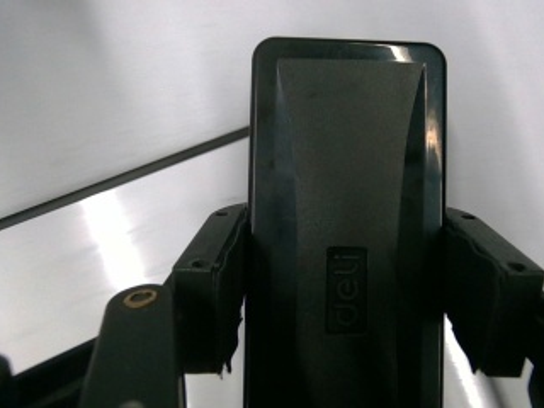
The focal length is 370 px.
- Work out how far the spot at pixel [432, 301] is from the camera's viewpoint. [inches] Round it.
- It's 3in away.
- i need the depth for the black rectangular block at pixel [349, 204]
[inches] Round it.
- I'd say 3in.
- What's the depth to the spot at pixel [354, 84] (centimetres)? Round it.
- Around 8cm.
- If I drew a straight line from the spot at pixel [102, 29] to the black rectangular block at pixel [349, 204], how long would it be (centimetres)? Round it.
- About 10cm, straight-line.
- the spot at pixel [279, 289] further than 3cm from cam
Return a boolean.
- True
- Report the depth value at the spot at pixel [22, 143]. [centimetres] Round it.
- Maybe 12cm.
